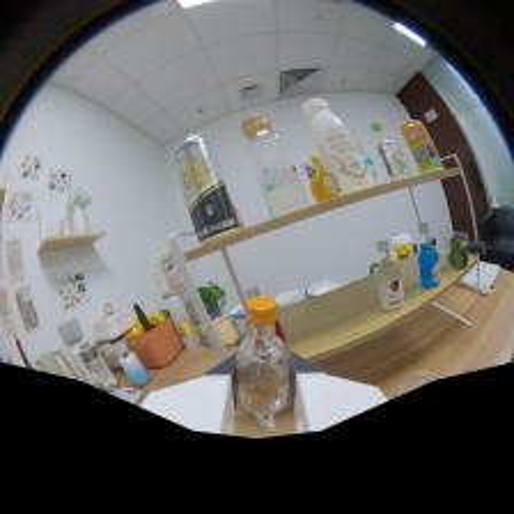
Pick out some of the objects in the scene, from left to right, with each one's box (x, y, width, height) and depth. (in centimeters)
- blue bottle: [119, 351, 32, 37], 47.8 cm
- orange basket: [124, 317, 60, 52], 58.4 cm
- white plastic bottle: [165, 296, 35, 53], 69.3 cm
- black and silver can: [174, 133, 67, 108], 21.8 cm
- green potted plant: [197, 280, 30, 39], 143.2 cm
- glass bottle with cork lid: [241, 115, 69, 103], 22.6 cm
- white plastic bottle: [303, 99, 71, 96], 20.4 cm
- yellow glass bottle: [312, 156, 25, 46], 32.0 cm
- clear bottle with label: [372, 124, 39, 55], 20.3 cm
- clear bottle with label: [374, 241, 30, 71], 21.8 cm

